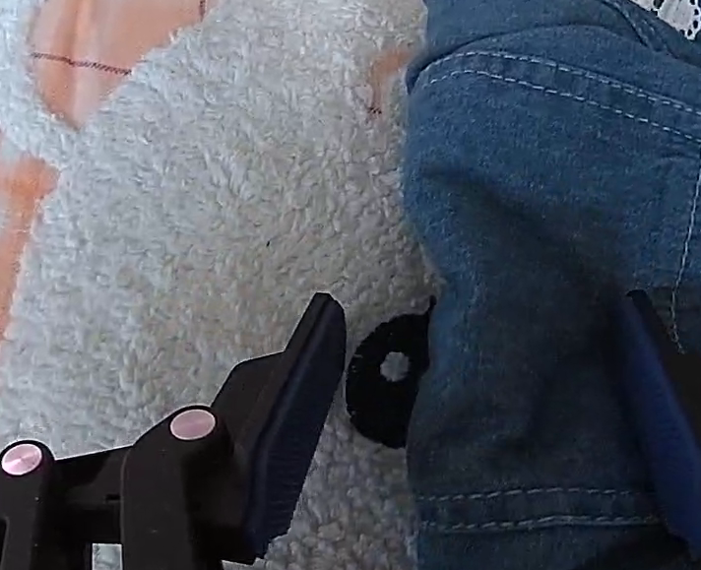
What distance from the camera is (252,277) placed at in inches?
5.29

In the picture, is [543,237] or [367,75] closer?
[543,237]

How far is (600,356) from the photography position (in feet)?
0.334

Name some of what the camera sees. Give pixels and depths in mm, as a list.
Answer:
- pants (574, 225): 108 mm
- blanket (82, 127): 141 mm

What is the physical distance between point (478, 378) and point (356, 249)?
54 millimetres

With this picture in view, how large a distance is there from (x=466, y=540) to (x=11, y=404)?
95 mm

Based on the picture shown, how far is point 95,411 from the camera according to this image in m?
0.118

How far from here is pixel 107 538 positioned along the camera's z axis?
0.256 ft

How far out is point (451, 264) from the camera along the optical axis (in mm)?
106

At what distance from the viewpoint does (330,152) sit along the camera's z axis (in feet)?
0.485

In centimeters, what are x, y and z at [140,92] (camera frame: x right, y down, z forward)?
(-5.7, -4.7, 14.7)

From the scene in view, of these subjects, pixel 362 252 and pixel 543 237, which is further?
pixel 362 252

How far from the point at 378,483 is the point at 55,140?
0.364 feet

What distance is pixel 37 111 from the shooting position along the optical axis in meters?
0.141

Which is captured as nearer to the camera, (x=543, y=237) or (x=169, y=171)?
(x=543, y=237)

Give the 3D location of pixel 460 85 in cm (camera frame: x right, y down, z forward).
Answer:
(2.2, -4.0, 11.7)

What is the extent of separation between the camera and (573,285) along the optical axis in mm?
105

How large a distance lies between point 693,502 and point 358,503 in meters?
0.068
